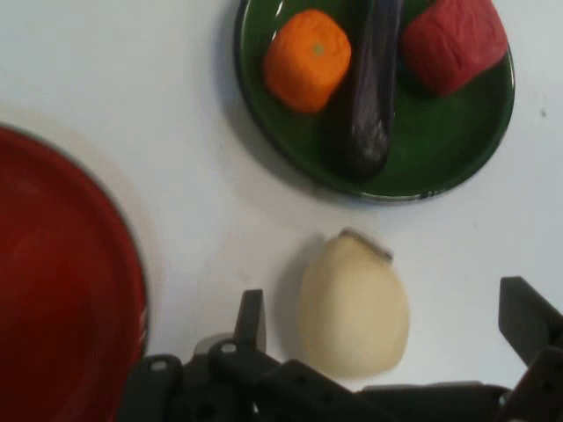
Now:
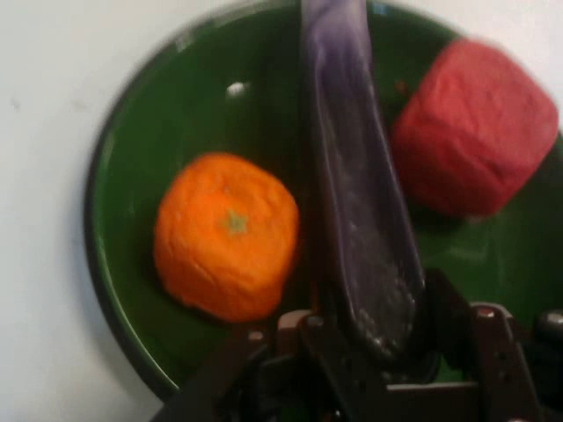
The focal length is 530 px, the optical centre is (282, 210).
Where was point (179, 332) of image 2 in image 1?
[266, 106]
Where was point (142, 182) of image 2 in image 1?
[264, 17]
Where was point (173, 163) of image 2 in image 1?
[282, 13]
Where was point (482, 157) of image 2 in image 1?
[456, 52]
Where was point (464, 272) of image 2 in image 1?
[428, 124]
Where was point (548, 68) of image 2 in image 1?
[524, 22]
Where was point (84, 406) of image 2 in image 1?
[210, 128]
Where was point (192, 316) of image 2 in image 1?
[274, 101]
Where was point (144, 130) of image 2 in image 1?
out of view
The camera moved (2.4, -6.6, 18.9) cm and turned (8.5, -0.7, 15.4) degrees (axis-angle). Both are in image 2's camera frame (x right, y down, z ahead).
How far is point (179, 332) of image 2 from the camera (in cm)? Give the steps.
Same point in image 1: (266, 106)
Lens distortion: small
Without the rotation = (266, 106) rotated by (-8.5, 0.7, -15.4) degrees = (256, 192)
Shift in y = 192 − 332 = -140 px
Pixels from centre = 192 − 210 = -18 px
Depth = (focal length × move down − pixels from centre × move ahead) / shift = (530 × (-6.6) − (-18) × 18.9) / (-140) = (-3498 − (-340.2)) / (-140) = -3157.8 / (-140) = 22.6 cm
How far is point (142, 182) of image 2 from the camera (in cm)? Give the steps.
Same point in image 1: (264, 17)
Lens distortion: small
Without the rotation = (264, 17) rotated by (-8.5, 0.7, -15.4) degrees = (233, 112)
Shift in x = 233 − 142 = 91 px
Pixels from centre = 233 − 282 = -49 px
Depth = (focal length × move right − pixels from centre × move ahead) / shift = (530 × 2.4 − (-49) × 18.9) / 91 = (1272 − (-926.1)) / 91 = 2198.1 / 91 = 24.2 cm
